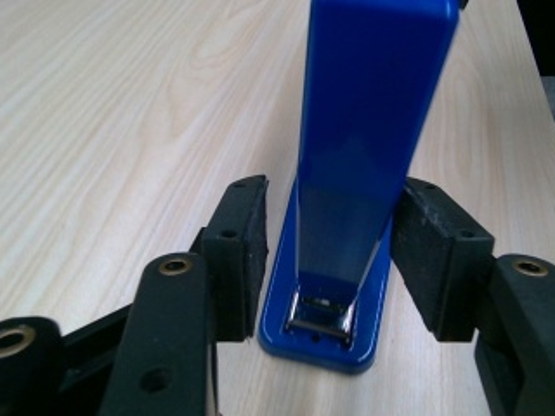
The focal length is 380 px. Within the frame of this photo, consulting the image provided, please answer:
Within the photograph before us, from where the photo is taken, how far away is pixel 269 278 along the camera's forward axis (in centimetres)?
17.8

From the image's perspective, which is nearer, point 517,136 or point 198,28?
point 517,136

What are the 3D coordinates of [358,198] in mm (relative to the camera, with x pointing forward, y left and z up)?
(87, -19, 2)

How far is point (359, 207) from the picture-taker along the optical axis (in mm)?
89

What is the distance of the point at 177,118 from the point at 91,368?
0.208m

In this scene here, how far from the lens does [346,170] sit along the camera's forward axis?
0.082 metres

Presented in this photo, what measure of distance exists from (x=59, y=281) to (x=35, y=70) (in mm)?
190

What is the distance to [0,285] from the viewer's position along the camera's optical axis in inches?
7.20

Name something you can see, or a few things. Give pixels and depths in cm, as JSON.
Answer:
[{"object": "blue stapler", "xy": [354, 174], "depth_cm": 8.2}]

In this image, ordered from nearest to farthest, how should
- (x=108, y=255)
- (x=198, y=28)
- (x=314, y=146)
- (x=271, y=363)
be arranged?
(x=314, y=146), (x=271, y=363), (x=108, y=255), (x=198, y=28)

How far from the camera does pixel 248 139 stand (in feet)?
0.782

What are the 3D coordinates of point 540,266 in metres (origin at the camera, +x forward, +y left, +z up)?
(0.069, -0.051, -0.011)

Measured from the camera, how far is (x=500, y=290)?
0.067 m

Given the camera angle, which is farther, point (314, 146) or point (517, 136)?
point (517, 136)

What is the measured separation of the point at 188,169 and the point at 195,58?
0.391ft

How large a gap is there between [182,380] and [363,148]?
5.3cm

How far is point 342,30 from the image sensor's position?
6.1 centimetres

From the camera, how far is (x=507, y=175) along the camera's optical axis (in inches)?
8.41
